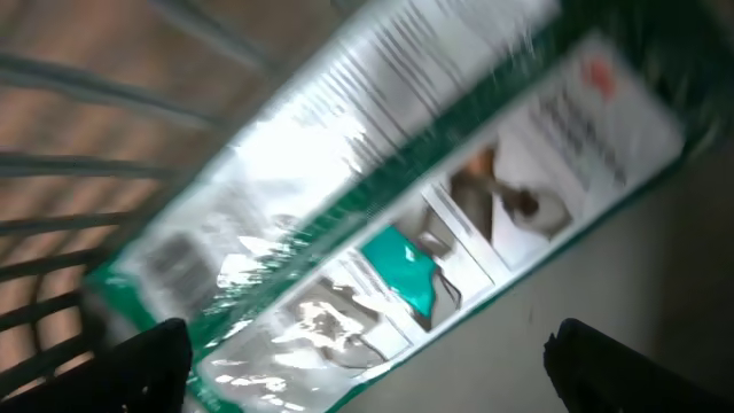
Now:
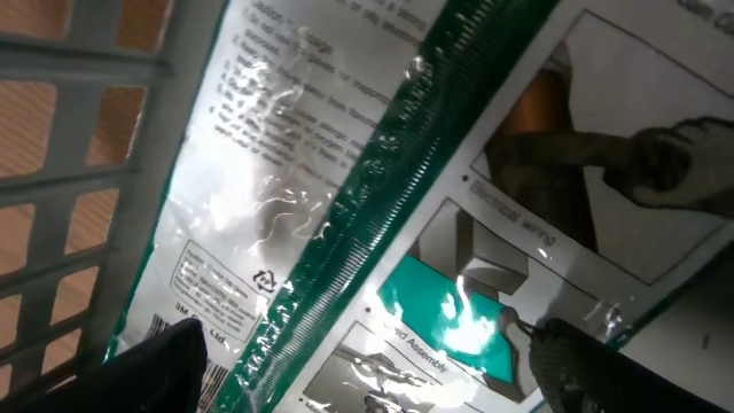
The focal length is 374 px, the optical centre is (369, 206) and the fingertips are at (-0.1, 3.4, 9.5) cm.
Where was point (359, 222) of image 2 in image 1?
[366, 200]
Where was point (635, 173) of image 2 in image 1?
[516, 207]
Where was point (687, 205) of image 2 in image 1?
[536, 230]
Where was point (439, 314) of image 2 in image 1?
[396, 265]
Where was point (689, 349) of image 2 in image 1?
[521, 317]
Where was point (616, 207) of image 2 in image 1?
[504, 220]
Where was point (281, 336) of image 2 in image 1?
[284, 263]
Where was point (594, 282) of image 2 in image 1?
[485, 261]
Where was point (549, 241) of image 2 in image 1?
[469, 233]
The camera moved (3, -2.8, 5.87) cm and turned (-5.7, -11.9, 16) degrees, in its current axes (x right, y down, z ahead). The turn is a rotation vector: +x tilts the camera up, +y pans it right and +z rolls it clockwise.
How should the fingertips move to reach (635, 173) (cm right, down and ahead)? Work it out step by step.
Same point in image 1: (516, 207)
Lens distortion: small
With the camera's turn undone = (516, 207) rotated by (5.7, 11.9, -16) degrees = (605, 111)
Parallax in y = 111 - 173 = -62 px
Pixels from centre = 111 - 206 = -95 px
Depth = (focal length × move down - pixels from centre × move ahead) / parallax = (374 × (-2.8) - (-95) × 5.87) / (-62) = (-1047.2 - (-557.65)) / (-62) = -489.55 / (-62) = 7.9 cm
Right of the camera = (x - centre x) × depth / focal length = (635 - 369) × 7.9 / 374 = 5.6 cm
Down from the camera = (y - centre y) × depth / focal length = (173 - 206) × 7.9 / 374 = -0.7 cm
Offset = (right, down, depth) - fingertips = (5.6, -0.7, 7.9) - (-0.1, 3.4, 9.5) = (5.7, -4.1, -1.6) cm
Is that point where the fingertips would close? no
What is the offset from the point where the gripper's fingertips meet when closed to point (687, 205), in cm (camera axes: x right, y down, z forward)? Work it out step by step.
Same point in image 1: (536, 230)
Lens distortion: small
With the camera's turn undone = (536, 230) rotated by (5.7, 11.9, -16) degrees = (635, 129)
Parallax in y = 129 - 205 = -76 px
Pixels from centre = 129 - 206 = -77 px
Depth = (focal length × move down - pixels from centre × move ahead) / parallax = (374 × (-2.8) - (-77) × 5.87) / (-76) = (-1047.2 - (-451.99)) / (-76) = -595.21 / (-76) = 7.8 cm
Right of the camera = (x - centre x) × depth / focal length = (687 - 369) × 7.8 / 374 = 6.6 cm
Down from the camera = (y - centre y) × depth / focal length = (205 - 206) × 7.8 / 374 = 0.0 cm
Offset = (right, down, depth) - fingertips = (6.6, 0.0, 7.8) - (-0.1, 3.4, 9.5) = (6.7, -3.4, -1.7) cm
Is that point where the fingertips would close? no
